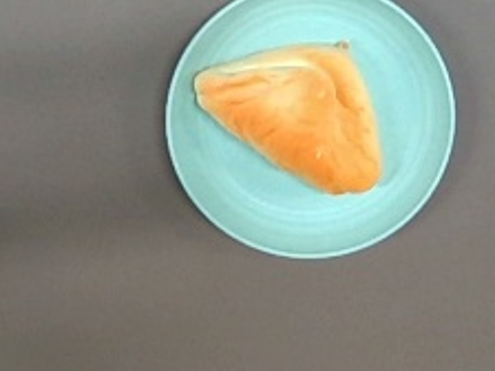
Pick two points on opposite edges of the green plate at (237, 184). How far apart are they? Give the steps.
Real size ≈ 20.1 cm
Edge pixels: (166, 119), (454, 119)
Size in pixels = 454 - 166 = 288 px
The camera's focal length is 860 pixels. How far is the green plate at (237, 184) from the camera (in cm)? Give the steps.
Depth = focal length · real size / size in pixels = 860 · 20.1 / 288 = 60.0 cm
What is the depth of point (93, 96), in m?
0.606
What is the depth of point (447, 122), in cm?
60.1
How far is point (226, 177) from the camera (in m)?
0.610
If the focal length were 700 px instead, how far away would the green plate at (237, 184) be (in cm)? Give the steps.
Depth = focal length · real size / size in pixels = 700 · 20.1 / 288 = 48.9 cm
